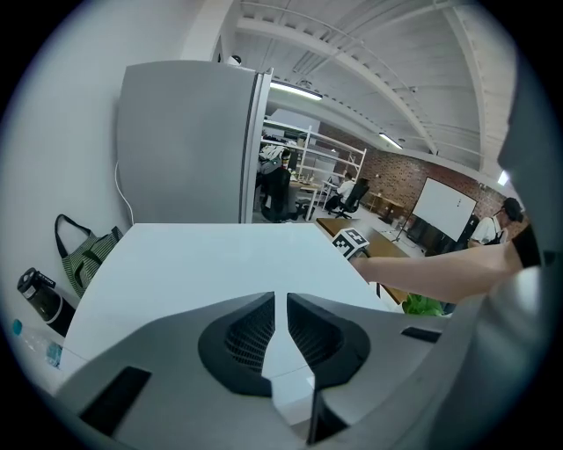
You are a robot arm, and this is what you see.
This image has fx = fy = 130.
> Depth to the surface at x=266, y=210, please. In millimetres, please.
Roughly 1702 mm from the viewpoint.
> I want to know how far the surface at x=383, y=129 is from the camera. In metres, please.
The camera is 2.838 m from the surface at x=383, y=129.
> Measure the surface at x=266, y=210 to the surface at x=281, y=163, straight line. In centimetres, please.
Around 63.2 cm.
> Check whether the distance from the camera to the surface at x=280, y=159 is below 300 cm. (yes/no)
yes
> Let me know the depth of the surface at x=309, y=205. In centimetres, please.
It's about 241.7 cm away.
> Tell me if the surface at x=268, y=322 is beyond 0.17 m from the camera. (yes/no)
no
